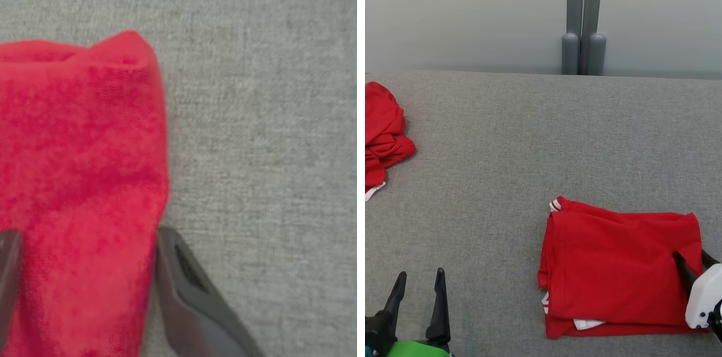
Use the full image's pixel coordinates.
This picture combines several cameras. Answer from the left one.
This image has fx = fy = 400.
How far does the surface at (355, 281) sit from the surface at (38, 37) in mm? Return JSON.
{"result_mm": 111}

is the surface at (355, 281) nearer to camera compared to the surface at (38, 37)
Return JSON.
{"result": true}

I'd like the distance from the camera to the surface at (104, 305). (in mm) Return JSON.
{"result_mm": 90}

What depth does the camera see the surface at (95, 274) at in mm? Return JSON.
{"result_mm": 93}

Say whether the surface at (316, 105) sits closer to the lens than the surface at (107, 267) does. Return JSON.
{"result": false}

Measure how far the surface at (151, 339) and the surface at (107, 267) are from each other. (in mm) Return JSON.
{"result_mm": 19}

If I'm looking through this camera, how far away is the surface at (151, 339) in mm? Return JSON.
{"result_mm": 91}

